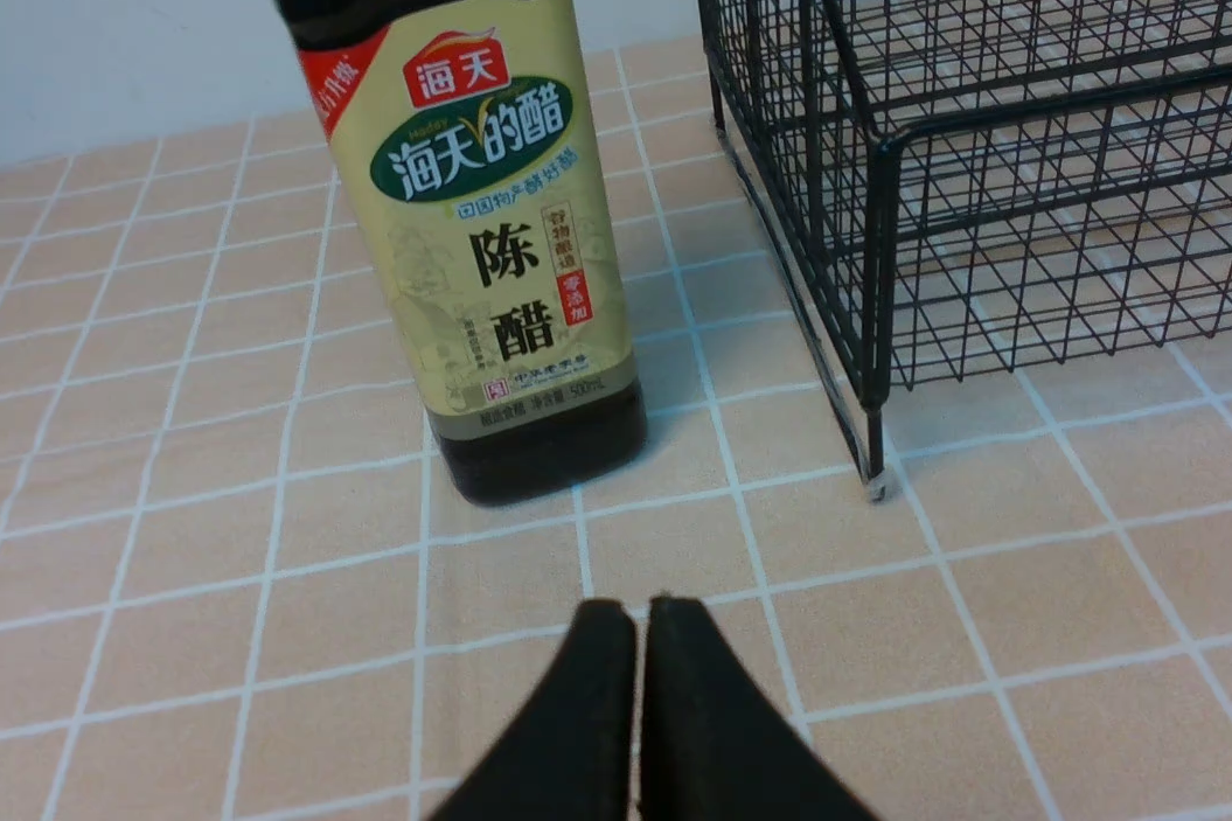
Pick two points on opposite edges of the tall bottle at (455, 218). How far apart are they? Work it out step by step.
True span ~ 5.9 cm
Endpoints: (371, 250), (599, 166)
Span in pixels = sqrt((599 - 371)**2 + (250 - 166)**2) = 243 px
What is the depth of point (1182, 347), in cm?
33.3
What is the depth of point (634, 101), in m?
0.51
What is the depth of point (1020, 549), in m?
0.28
